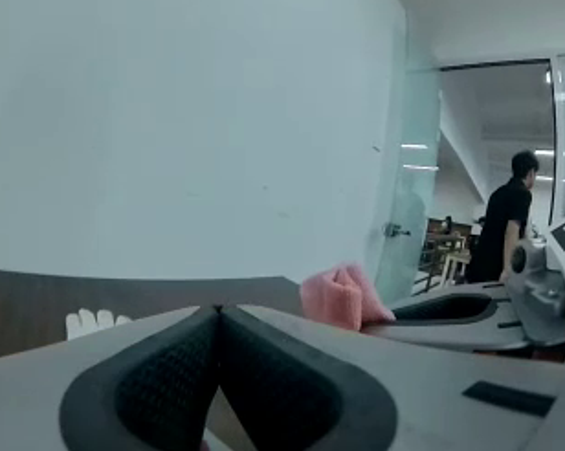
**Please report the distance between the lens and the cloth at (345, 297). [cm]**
That's 18.2 cm.

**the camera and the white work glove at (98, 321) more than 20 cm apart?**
Yes.

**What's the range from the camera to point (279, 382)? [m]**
The depth is 0.081 m.

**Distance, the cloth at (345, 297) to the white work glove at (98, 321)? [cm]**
approx 46.4 cm

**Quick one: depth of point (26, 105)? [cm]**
I'd say 39.9 cm.

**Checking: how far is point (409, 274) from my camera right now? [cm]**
Approximately 196.4 cm.

